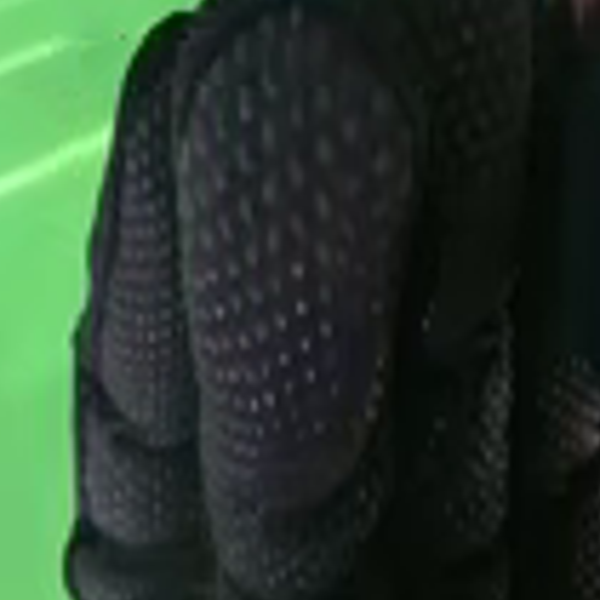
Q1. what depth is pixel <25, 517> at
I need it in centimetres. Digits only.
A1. 132.2

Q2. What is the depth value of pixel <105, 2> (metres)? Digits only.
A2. 1.180

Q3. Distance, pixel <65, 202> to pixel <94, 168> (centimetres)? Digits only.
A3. 6.2

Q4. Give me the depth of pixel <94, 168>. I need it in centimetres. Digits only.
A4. 124.0

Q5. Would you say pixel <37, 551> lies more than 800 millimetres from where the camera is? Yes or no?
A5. yes

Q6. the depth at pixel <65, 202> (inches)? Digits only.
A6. 48.4

